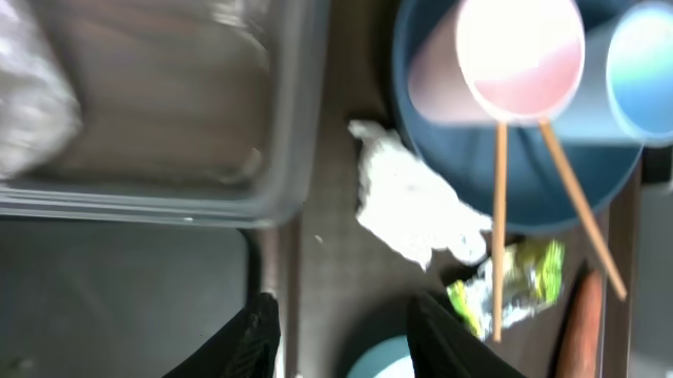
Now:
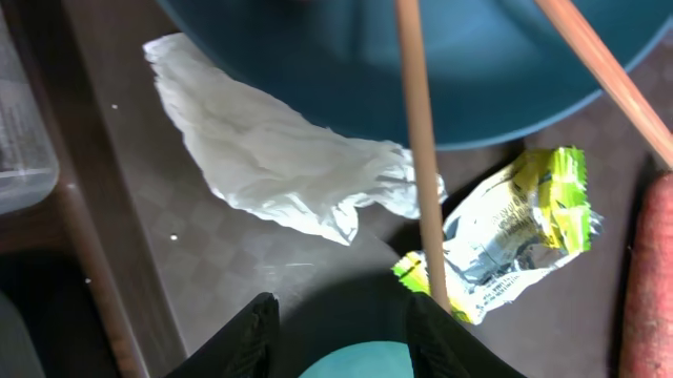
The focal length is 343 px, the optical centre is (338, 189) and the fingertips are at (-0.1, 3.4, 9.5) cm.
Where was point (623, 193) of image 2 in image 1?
[569, 279]
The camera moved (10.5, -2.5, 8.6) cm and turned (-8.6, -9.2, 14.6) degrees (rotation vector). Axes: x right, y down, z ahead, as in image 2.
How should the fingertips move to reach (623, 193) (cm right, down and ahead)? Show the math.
In image 1: (569, 279)
Lens distortion: too large to triangulate
Depth: about 17.3 cm
Right of the camera: about 14.6 cm
Down from the camera: about 0.2 cm
Offset = (right, down, depth) - fingertips = (14.6, 0.2, 17.3) - (-0.1, 3.4, 9.5) = (14.7, -3.2, 7.8) cm
Would closing now pinch that exact spot? no
